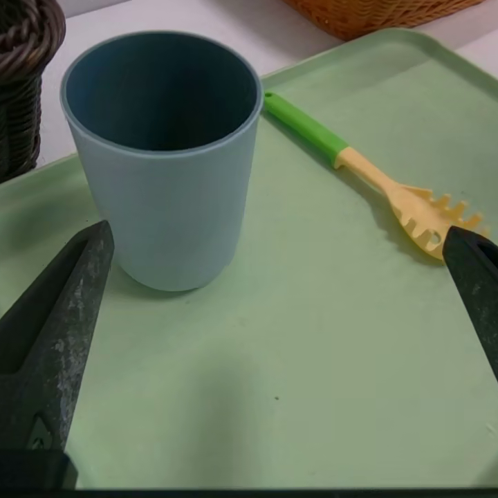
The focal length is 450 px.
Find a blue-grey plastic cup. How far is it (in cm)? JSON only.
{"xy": [161, 90], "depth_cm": 19.2}
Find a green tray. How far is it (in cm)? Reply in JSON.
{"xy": [296, 377], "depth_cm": 20.9}
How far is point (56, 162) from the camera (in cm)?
26.1
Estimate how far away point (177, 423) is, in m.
0.194
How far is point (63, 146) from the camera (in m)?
0.290
